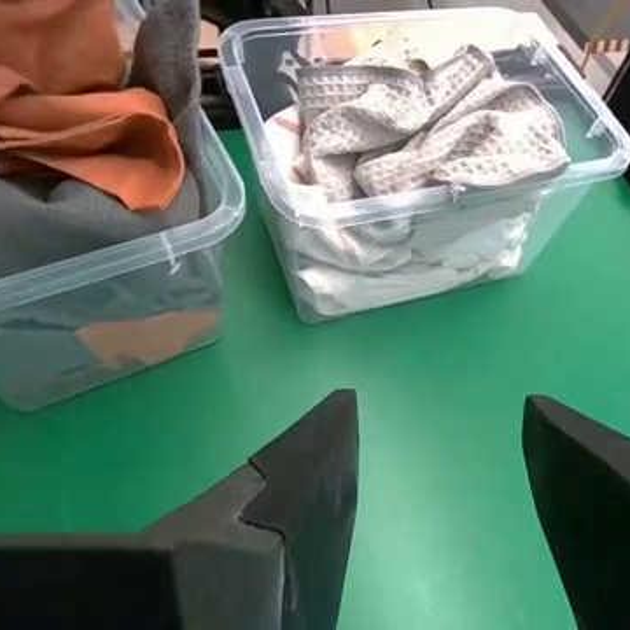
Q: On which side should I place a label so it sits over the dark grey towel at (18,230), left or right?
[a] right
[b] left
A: [b]
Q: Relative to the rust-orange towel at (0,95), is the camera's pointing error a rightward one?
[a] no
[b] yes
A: [b]
